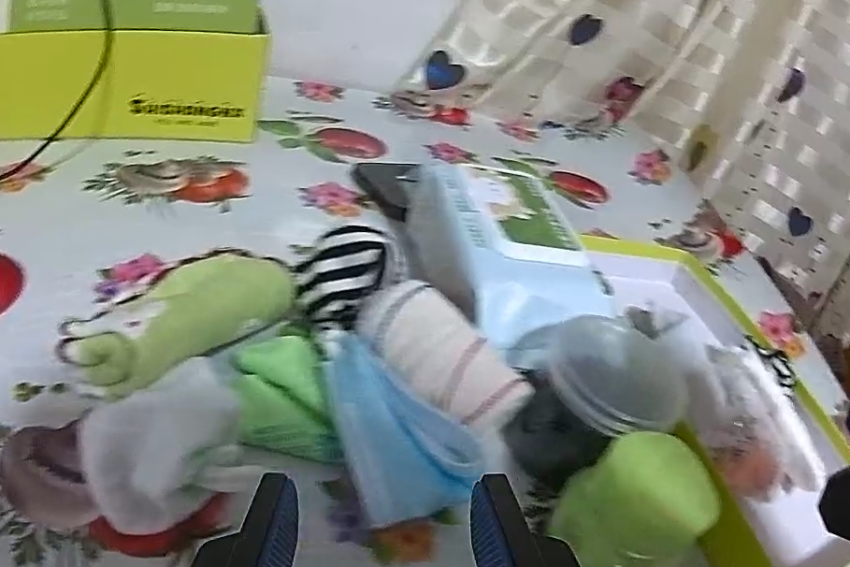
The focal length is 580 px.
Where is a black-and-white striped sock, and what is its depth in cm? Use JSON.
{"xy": [351, 269], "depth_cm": 25.2}
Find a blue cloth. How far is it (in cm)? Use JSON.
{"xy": [393, 438], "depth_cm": 21.7}
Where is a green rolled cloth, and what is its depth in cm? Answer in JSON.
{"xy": [187, 316], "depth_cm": 21.6}
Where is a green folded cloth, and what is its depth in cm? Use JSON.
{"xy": [290, 405], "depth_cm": 24.7}
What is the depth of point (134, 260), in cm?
31.1
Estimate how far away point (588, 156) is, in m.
0.62
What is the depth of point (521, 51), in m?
0.57
